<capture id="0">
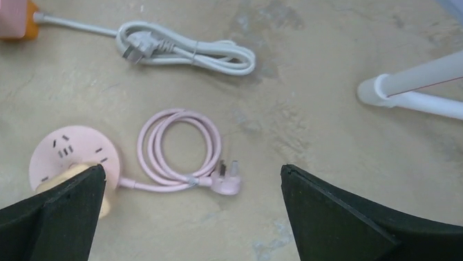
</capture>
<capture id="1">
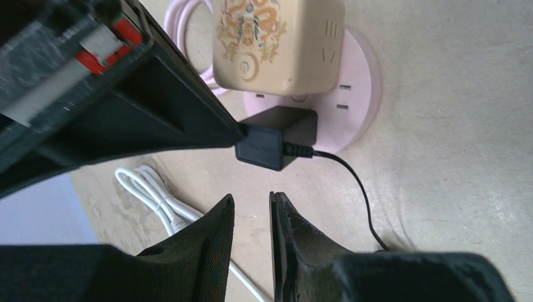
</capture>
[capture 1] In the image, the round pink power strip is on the right.
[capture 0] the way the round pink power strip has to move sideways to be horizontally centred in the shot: right.
